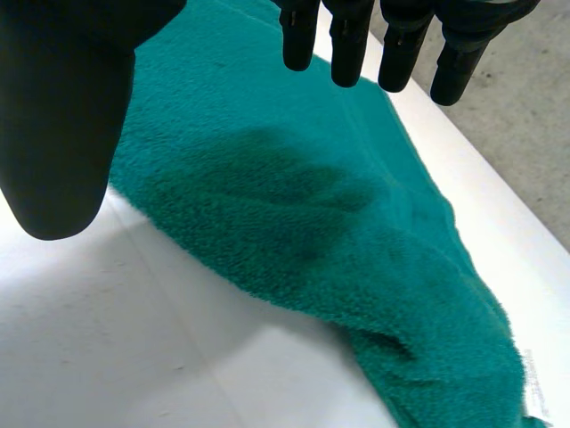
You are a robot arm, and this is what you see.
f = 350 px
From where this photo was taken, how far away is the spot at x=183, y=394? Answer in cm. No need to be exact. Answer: Approximately 13 centimeters.
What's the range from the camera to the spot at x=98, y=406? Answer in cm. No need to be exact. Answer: Approximately 11 centimeters.
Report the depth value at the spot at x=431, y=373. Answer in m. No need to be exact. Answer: Approximately 0.15 meters.
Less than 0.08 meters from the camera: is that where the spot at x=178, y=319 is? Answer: No.
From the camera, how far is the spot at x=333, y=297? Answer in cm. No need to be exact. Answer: Approximately 15 centimeters.
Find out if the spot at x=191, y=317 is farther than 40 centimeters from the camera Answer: No.
